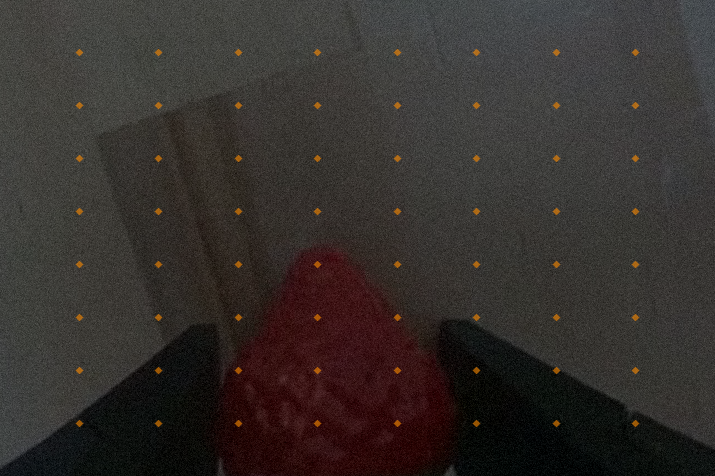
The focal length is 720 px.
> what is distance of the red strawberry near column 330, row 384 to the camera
Estimated at 3.7 in.
